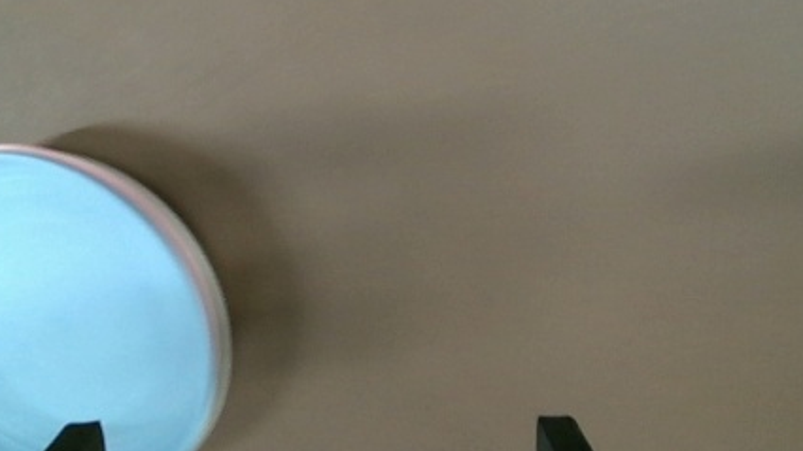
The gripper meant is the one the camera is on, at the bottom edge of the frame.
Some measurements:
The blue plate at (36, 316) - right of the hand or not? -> No
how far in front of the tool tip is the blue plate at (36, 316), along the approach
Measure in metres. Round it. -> 0.23 m
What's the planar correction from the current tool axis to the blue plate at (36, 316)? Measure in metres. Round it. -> Left: 0.17 m / down: 0.05 m
